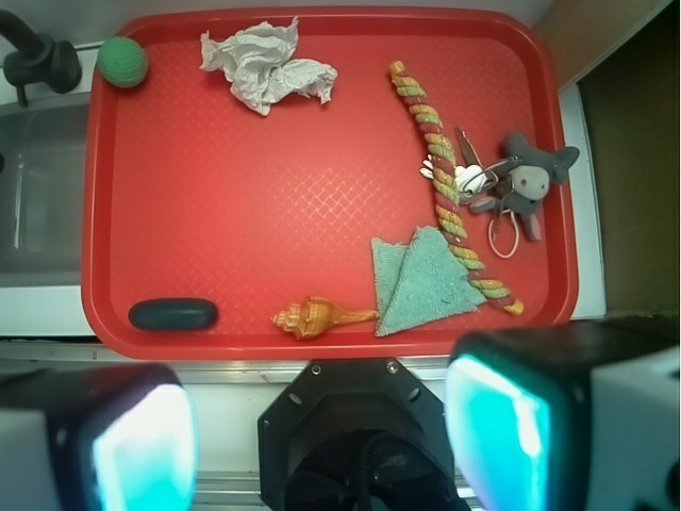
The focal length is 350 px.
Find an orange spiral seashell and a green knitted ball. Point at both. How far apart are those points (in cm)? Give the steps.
Orange spiral seashell: pixel (315, 317), depth: about 25.4 cm
Green knitted ball: pixel (121, 60), depth: about 27.2 cm
Difference across the image: about 26.0 cm
Depth difference = 27.2 - 25.4 = 1.8 cm
Straight-line distance = sqrt(difference across the image^2 + depth difference^2) = sqrt(26.0^2 + 1.8^2) = 26.1 cm
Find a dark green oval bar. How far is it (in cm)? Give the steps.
Location: (173, 313)
Opposite edges: (129, 314), (217, 314)
Size in pixels = 217 - 129 = 88 px
Physical size: about 6.6 cm
Distance = focal length * physical size / size in pixels = 350 * 6.6 / 88 = 26.2 cm
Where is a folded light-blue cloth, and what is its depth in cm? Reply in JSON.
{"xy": [419, 281], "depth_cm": 26.8}
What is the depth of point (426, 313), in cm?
26.6
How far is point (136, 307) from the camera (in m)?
0.261
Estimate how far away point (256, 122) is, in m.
0.294
